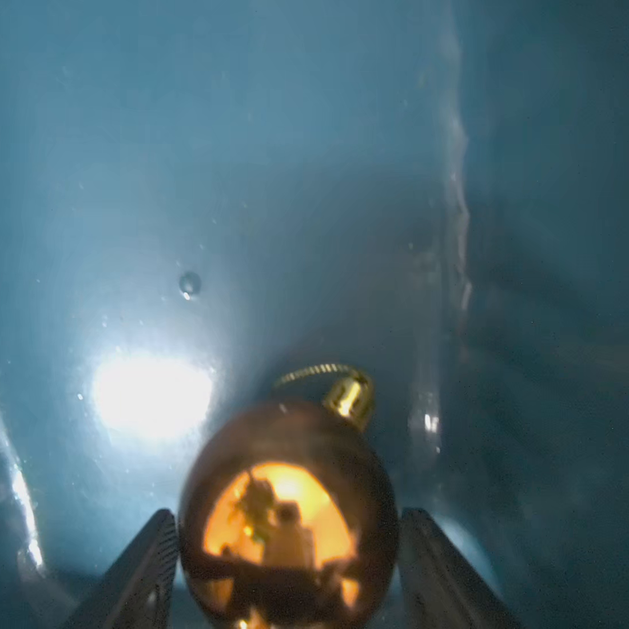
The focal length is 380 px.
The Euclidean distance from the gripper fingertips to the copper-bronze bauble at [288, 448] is 23 mm.
